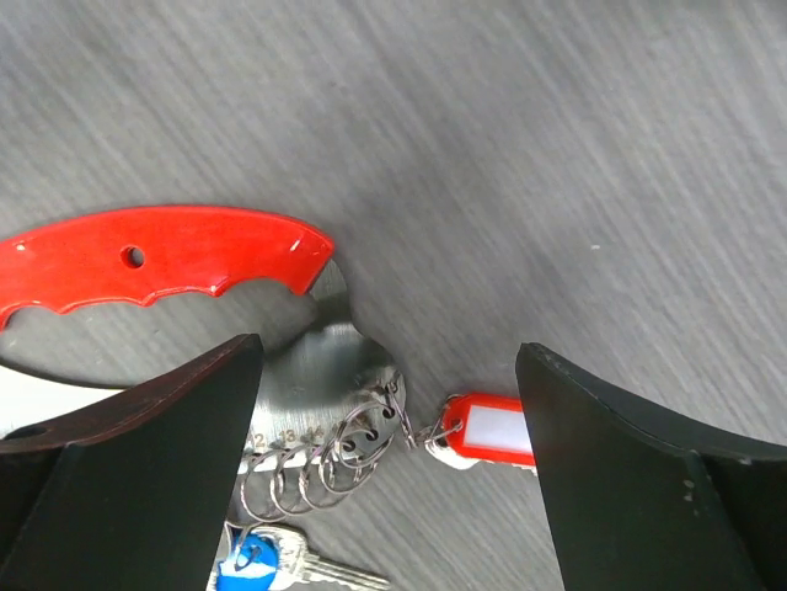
Suppose the blue tag at [250, 566] is slid to the right in the camera's view while the gripper stays still. Relative to the gripper, is the blue tag at [250, 566] moving toward it or away from it?
toward it
If each object's y is its pixel distance from the top edge of the image, which is farther from zero, the blue tag at [250, 566] or the red handle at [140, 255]?
the blue tag
A scan reads the image's pixels row by row starting from the bottom. Which does it reach first, the red handle or the blue tag at [250, 566]?
the blue tag
Turn this photo upside down. Is the gripper then to the right or left of the red handle?
left
